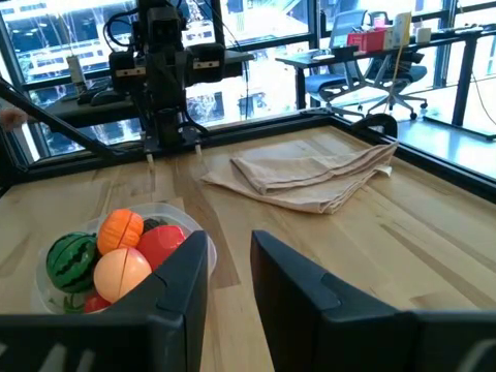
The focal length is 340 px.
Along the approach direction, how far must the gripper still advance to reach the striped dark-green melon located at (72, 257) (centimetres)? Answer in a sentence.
Ignoring sideways offset, the striped dark-green melon located at (72, 257) is ahead of the fingertips along the gripper's axis by 17.6 centimetres.
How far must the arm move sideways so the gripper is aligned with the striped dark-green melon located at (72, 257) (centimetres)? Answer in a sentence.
The lateral offset of the striped dark-green melon located at (72, 257) from the gripper fingertips is 13.3 centimetres left.
